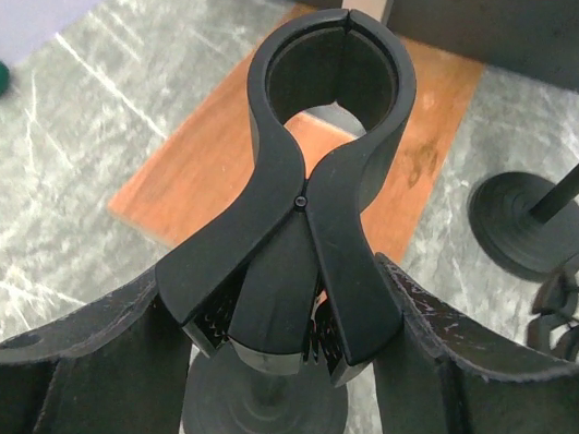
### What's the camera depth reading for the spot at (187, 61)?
Around 47.3cm.

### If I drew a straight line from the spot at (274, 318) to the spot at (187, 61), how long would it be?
That's roughly 42.6cm.

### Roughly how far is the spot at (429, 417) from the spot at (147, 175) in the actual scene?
Close to 34.8cm.

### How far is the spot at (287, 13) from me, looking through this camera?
It's 52.0cm away.

